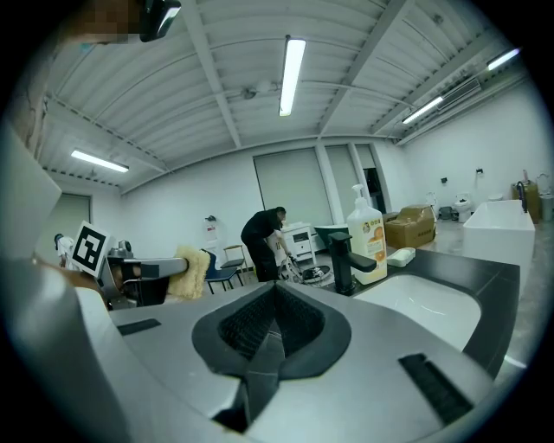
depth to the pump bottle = 33 cm
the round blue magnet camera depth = Can't see any round blue magnet
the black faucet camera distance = 33 cm
